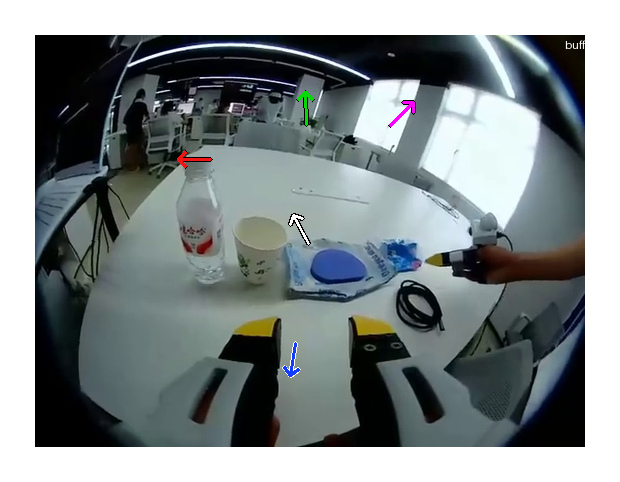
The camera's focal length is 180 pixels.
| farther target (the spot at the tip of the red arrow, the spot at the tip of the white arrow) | the spot at the tip of the red arrow |
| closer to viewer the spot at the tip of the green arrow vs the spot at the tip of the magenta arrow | the spot at the tip of the magenta arrow |
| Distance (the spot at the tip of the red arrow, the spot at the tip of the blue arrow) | 345.0 cm |
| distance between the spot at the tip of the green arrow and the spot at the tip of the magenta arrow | 398.4 cm |
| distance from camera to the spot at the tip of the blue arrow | 16.2 cm |
